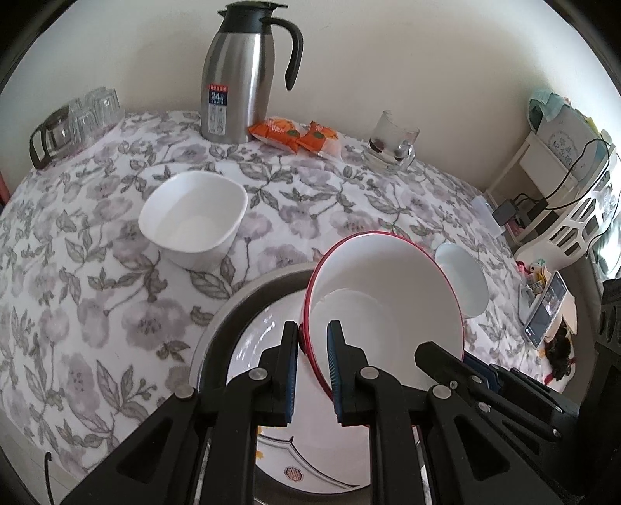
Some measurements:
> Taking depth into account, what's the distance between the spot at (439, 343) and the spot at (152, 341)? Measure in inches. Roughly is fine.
10 inches
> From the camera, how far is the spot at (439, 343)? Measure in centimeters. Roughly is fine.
14 centimeters
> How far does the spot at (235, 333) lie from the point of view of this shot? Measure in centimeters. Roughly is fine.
17 centimeters
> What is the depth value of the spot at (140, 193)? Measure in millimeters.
276 millimeters
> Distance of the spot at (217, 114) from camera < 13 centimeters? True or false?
False
